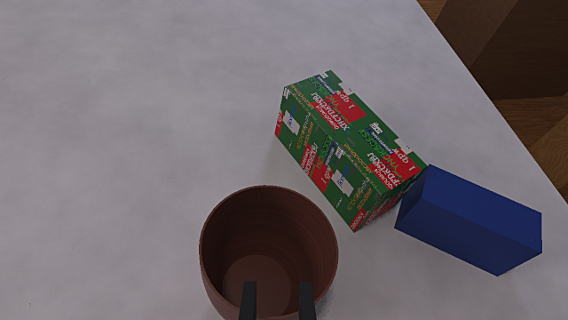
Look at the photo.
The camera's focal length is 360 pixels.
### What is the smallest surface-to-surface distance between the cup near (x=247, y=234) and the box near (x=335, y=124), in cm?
7 centimetres.

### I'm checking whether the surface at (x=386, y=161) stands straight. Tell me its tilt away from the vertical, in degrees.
90°.

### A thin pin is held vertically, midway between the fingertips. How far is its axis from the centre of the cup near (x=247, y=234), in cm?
5 centimetres.

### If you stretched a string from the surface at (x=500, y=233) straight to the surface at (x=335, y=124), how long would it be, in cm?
17 centimetres.

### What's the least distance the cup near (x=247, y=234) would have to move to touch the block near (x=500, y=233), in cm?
11 centimetres.

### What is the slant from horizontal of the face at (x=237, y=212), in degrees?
87°.

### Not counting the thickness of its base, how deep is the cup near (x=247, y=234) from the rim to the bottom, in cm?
9 centimetres.

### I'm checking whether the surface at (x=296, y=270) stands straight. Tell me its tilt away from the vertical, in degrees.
18°.

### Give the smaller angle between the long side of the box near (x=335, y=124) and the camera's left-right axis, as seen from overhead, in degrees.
55°.

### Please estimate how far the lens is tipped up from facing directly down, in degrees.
37°.

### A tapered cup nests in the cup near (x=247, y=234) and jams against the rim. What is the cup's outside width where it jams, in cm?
9 centimetres.

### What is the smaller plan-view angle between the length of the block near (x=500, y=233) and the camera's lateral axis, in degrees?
24°.

